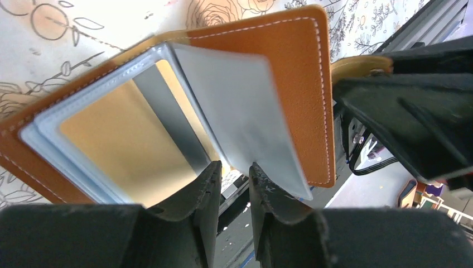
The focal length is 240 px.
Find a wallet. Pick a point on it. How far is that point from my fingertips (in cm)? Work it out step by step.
Where the fingertips would meet: at (234, 166), depth ≈ 14.9 cm
Wallet: at (114, 142), depth ≈ 12.0 cm
Ahead = object depth − fingertip depth = 12.0 − 14.9 = -2.9 cm
Right of the fingertips ≈ -6.0 cm
Down from the fingertips ≈ -1.6 cm
Distance = √(ahead² + right² + down²) = √((-2.9)² + (-6.0)² + (-1.6)²) = 6.9 cm
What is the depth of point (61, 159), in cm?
10.7
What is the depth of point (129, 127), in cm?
12.3
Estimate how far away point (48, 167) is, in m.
0.11
